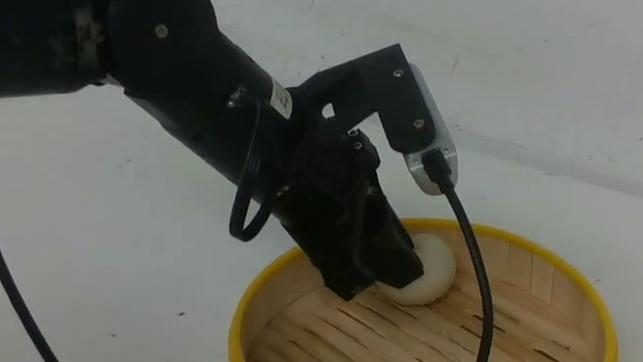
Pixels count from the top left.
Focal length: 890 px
**Question:** If you stretched a string from the surface at 535,128 straight to the surface at 272,201, how long would it be? (in millimeters)
**Answer:** 416 millimeters

**Question:** What's the straight distance from the surface at 293,258 over to the surface at 376,355? (in millimeters)
**Answer:** 89 millimeters

**Question:** Can you measure the surface at 447,52 to the surface at 115,255? (in millimeters)
**Answer:** 360 millimeters

**Question:** between the surface at 447,52 and the surface at 323,195 which is further from camera
**Answer:** the surface at 447,52

**Question:** Need the closer of the surface at 272,201 and the surface at 535,128 to the camera.
**Answer:** the surface at 272,201

**Question:** Tell me if the surface at 115,255 is farther away than the surface at 376,355. (Y/N)
**Answer:** Y

